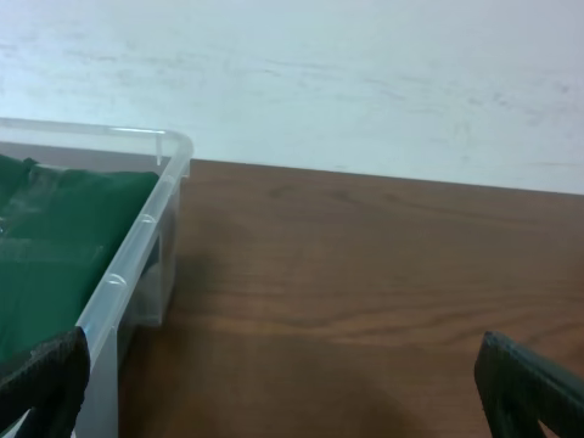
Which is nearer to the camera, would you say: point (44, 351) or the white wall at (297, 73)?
point (44, 351)
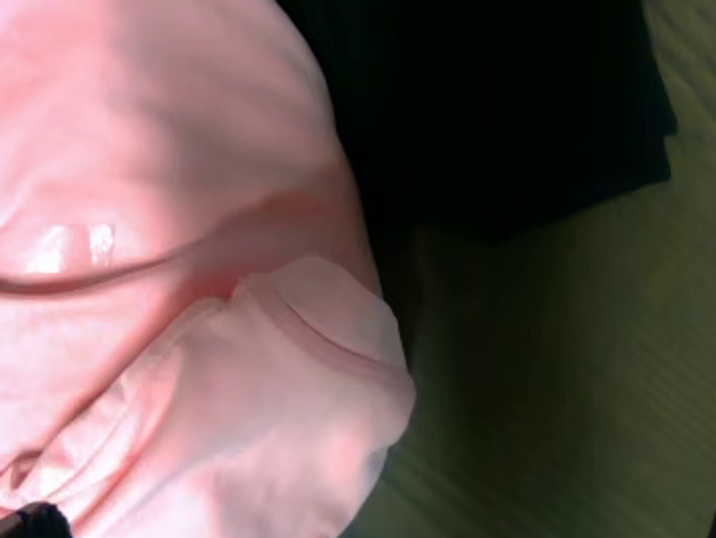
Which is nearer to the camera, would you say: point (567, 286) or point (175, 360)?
point (175, 360)
